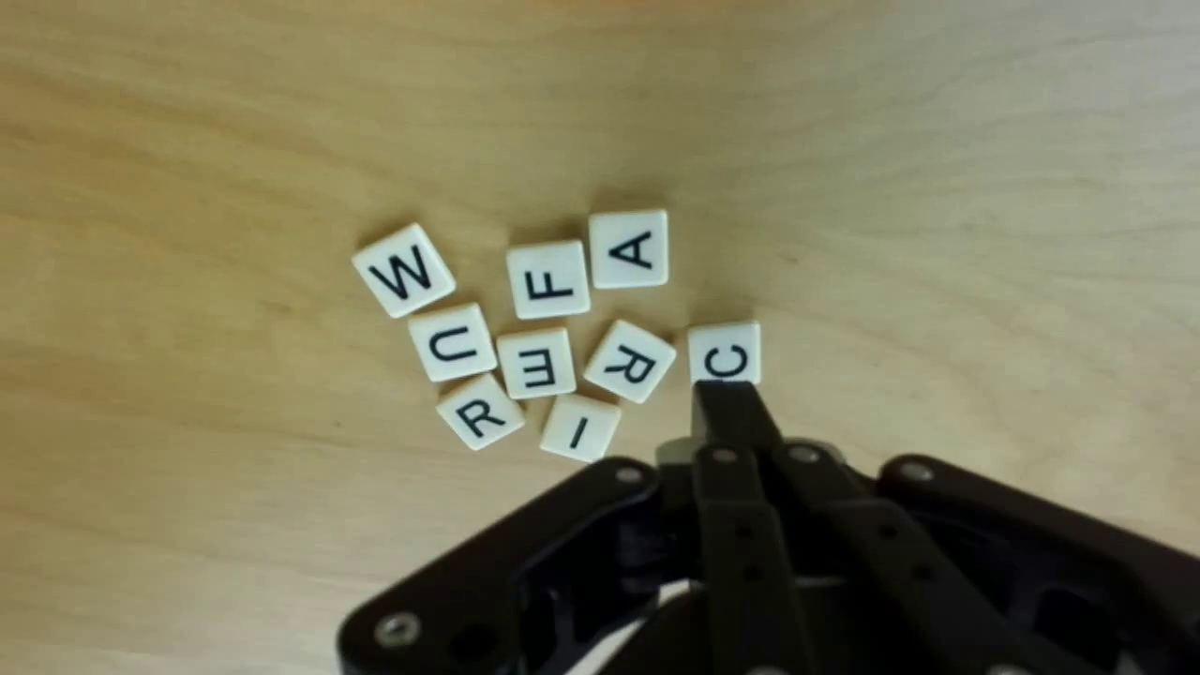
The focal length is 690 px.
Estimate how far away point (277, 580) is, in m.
0.220
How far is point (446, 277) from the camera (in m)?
0.167
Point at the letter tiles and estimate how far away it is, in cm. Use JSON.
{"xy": [535, 364], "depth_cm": 17.9}
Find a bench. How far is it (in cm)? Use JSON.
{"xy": [937, 280], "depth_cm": 17.7}
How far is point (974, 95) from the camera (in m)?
0.156
